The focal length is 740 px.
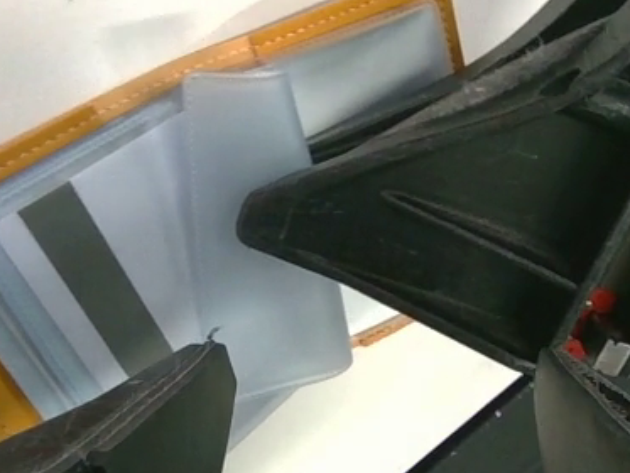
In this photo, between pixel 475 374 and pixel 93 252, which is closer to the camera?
pixel 93 252

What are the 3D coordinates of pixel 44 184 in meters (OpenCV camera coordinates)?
(-0.060, -0.011, 0.173)

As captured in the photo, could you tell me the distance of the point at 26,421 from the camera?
0.18m

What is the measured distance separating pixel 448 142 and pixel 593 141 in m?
0.03

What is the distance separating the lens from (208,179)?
0.19 m

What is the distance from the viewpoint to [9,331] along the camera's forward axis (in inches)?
6.94

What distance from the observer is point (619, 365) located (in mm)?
164

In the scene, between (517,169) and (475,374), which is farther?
(475,374)

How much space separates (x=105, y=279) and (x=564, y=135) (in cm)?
11.1

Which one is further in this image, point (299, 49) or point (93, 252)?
point (299, 49)

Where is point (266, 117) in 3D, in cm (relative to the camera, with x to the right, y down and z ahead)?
(-1.1, -2.9, 18.4)

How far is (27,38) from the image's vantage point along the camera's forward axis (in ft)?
0.55

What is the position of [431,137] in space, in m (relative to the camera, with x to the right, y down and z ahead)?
(0.026, -0.022, 0.161)

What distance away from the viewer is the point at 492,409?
0.31 metres

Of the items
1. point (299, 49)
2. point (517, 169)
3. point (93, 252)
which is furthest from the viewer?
point (299, 49)

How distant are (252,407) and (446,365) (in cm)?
9.4

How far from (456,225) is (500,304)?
21 mm

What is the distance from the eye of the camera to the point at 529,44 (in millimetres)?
190

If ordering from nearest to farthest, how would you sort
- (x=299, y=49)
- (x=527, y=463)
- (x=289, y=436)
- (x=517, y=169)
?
(x=517, y=169) < (x=299, y=49) < (x=289, y=436) < (x=527, y=463)

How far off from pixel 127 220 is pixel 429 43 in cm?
10.8

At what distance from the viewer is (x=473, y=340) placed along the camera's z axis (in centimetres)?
16.8

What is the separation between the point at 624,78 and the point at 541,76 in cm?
1.9

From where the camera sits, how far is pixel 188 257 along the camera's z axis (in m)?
0.19
